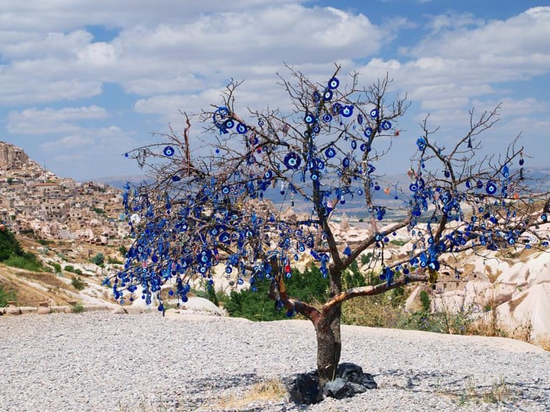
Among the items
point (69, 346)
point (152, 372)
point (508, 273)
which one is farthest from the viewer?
point (508, 273)

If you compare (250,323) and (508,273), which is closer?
(250,323)

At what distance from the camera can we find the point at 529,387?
723 cm

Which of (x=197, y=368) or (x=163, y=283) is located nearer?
(x=163, y=283)

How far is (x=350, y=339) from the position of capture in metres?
10.9

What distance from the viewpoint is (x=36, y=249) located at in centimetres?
4422

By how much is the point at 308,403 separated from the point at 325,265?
1.39 meters

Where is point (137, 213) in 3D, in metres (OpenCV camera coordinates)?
(-1.37, 0.07, 6.71)

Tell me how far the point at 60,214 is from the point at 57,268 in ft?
158

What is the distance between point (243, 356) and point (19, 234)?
54.4 metres

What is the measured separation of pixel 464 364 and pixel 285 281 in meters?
7.30

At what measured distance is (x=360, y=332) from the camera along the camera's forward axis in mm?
11648

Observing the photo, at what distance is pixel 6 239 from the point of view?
32.6 meters

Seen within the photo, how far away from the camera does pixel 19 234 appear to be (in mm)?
59469

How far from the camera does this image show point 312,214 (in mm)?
6656

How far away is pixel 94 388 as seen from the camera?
8156 millimetres

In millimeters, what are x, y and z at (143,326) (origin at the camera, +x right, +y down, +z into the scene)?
(-2452, 2238, 12578)

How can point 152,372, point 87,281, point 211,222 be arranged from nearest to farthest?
1. point 211,222
2. point 152,372
3. point 87,281

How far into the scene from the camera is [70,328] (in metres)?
12.6

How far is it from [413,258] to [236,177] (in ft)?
5.98

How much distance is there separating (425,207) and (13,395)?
5.39 metres

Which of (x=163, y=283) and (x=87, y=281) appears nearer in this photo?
(x=163, y=283)

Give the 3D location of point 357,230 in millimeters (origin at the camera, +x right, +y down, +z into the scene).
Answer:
(5117, 1547, 42125)
